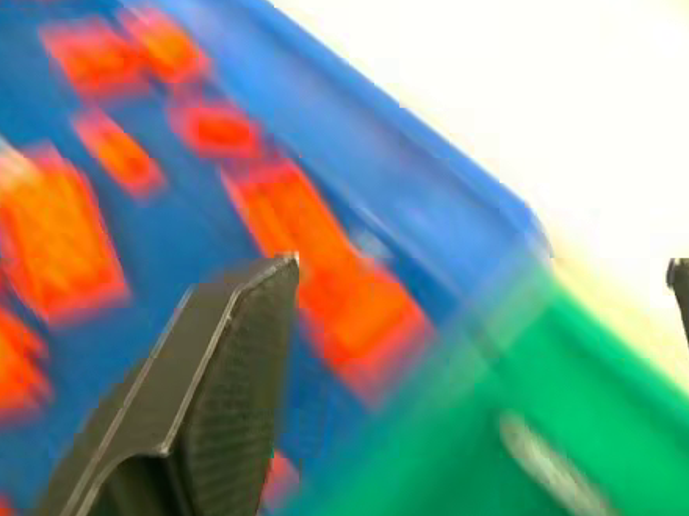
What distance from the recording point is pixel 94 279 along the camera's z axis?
0.240m

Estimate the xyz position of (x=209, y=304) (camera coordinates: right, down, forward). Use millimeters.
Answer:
(-16, 5, 76)

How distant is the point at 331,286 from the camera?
0.238 meters

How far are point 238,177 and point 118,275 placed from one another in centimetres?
6.3

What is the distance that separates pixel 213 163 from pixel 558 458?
0.594 ft

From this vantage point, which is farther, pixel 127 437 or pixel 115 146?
pixel 115 146

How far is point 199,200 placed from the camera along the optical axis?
10.18 inches

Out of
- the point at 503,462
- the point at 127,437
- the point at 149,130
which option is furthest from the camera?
the point at 149,130

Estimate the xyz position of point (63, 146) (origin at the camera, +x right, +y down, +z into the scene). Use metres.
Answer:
(-0.120, -0.048, 0.271)

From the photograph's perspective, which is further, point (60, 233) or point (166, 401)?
point (60, 233)

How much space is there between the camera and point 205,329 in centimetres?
7.1

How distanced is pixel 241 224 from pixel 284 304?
16.4 cm

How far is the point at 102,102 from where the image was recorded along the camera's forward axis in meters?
0.282

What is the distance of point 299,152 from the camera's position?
271 mm

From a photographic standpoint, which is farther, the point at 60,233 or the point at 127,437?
the point at 60,233

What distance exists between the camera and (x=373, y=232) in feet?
0.818

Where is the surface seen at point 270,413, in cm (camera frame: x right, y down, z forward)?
(-1.0, 2.1, 8.4)

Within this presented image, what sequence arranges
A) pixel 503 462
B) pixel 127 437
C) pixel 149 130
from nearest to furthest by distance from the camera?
pixel 127 437
pixel 503 462
pixel 149 130

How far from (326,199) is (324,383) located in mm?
78

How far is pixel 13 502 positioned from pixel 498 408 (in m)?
0.161

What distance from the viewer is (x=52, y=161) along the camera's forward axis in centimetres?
26.6

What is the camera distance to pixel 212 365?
6.8cm

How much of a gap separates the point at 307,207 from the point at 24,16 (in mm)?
178
